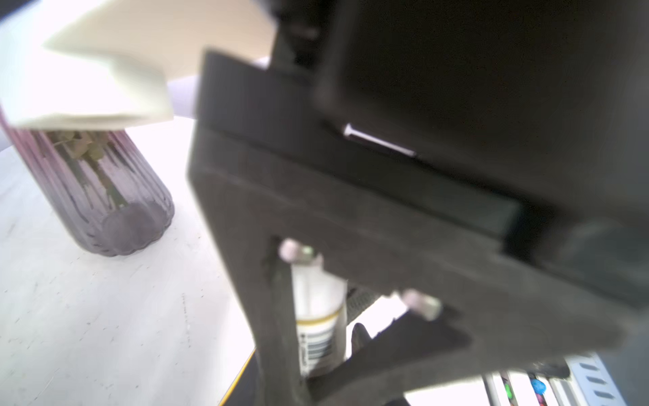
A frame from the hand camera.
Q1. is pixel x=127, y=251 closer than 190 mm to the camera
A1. no

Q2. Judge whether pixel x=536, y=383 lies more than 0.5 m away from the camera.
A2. no

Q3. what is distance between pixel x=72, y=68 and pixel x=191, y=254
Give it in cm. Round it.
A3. roughly 27 cm

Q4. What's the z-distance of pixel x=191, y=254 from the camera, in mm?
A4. Looks like 283 mm.

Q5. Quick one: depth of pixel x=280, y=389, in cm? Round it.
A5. That's 6 cm.

